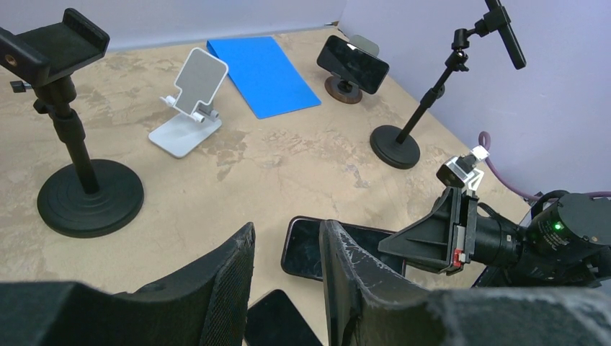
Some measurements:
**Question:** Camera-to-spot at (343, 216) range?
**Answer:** From the viewpoint of this photo, the spot at (343, 216) is 0.509 m away.

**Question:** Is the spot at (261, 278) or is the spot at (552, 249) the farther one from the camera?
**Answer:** Comparing the spot at (552, 249) and the spot at (261, 278), the more distant object is the spot at (261, 278).

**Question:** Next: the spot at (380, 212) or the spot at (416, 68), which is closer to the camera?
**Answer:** Looking at the spot at (380, 212) and the spot at (416, 68), what sits nearer the lens is the spot at (380, 212).

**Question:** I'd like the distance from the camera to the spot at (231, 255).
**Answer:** From where the picture was taken, the spot at (231, 255) is about 0.100 m away.

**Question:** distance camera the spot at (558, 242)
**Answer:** From the viewpoint of this photo, the spot at (558, 242) is 0.308 m away.

